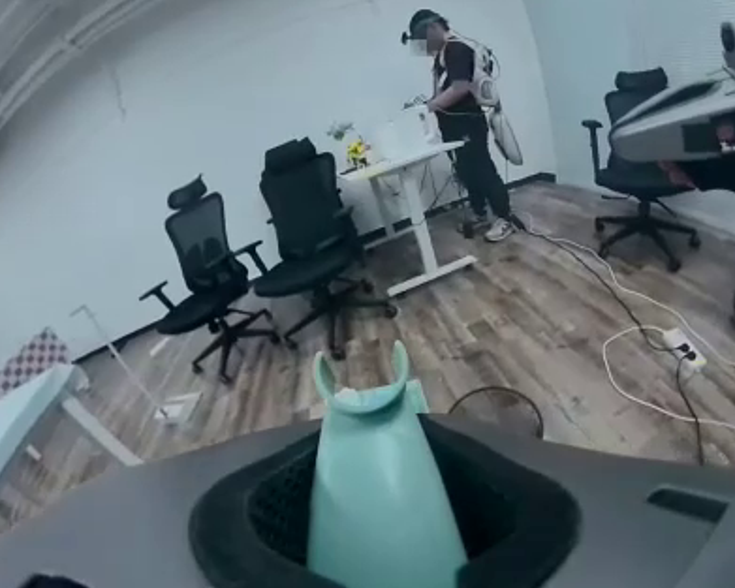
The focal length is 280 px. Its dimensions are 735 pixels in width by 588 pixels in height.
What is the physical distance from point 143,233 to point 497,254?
3.14 metres

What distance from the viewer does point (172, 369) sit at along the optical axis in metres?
1.91

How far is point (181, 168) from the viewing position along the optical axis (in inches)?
85.97

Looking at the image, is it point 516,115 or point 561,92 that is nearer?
point 561,92

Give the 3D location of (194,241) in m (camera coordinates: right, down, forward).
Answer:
(-1.161, -0.342, 1.723)

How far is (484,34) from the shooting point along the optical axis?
1.94m

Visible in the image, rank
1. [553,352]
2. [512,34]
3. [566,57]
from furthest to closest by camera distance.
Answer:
[512,34]
[566,57]
[553,352]

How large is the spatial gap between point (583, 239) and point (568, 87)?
159.3cm

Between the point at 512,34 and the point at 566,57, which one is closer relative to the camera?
the point at 566,57

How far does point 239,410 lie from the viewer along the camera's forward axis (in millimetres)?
1324

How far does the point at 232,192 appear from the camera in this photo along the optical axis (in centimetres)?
236.7

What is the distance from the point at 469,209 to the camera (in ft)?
8.54

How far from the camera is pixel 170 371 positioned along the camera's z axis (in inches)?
74.76

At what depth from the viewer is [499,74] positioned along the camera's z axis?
2.13m

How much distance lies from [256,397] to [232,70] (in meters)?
2.55

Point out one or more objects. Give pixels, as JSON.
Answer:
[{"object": "long handle", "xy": [376, 551]}]

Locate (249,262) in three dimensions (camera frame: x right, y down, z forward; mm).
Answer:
(-1194, -314, 2735)

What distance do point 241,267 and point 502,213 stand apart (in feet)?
6.05
